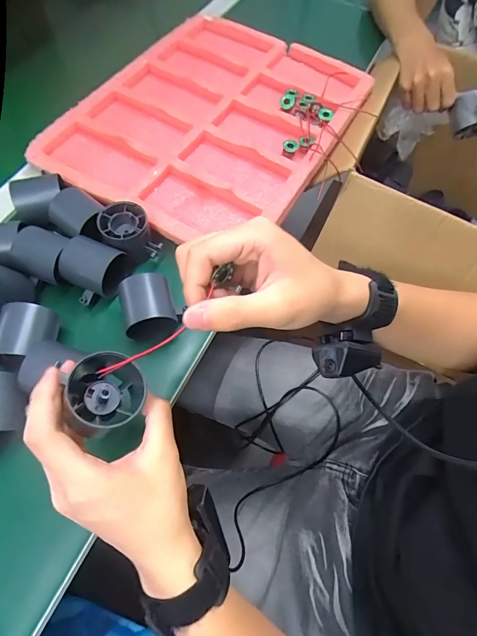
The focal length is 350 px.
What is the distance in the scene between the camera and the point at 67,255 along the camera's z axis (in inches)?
14.89

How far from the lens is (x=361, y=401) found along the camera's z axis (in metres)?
0.456

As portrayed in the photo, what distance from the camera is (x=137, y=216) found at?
15.83 inches

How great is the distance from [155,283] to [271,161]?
0.247 meters

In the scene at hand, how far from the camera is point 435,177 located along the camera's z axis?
0.815m

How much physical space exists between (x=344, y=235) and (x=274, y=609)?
487 millimetres

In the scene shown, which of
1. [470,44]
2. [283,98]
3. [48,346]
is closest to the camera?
[48,346]

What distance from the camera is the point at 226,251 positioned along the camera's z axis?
225 millimetres

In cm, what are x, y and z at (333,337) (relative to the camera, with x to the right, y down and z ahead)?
(8.2, 1.7, 30.4)

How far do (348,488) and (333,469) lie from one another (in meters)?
0.026

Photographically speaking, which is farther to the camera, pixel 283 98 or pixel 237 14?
pixel 237 14

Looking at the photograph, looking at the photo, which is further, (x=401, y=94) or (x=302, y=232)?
(x=302, y=232)

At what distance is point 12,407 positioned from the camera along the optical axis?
0.315 meters

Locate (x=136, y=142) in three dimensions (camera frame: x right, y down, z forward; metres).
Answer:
(-0.139, -0.241, 0.483)

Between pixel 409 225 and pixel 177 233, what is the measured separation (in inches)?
11.79

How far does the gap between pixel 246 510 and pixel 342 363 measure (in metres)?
0.315

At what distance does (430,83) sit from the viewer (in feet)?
1.882

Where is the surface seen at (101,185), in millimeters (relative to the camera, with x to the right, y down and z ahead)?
(-172, -167, 445)

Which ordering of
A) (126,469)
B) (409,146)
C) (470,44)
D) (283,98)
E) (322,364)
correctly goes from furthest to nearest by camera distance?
(470,44), (409,146), (283,98), (322,364), (126,469)

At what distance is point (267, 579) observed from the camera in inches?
16.63

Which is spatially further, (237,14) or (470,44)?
(237,14)

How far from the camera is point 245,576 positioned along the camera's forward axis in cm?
42.5

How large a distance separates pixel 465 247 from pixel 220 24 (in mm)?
570
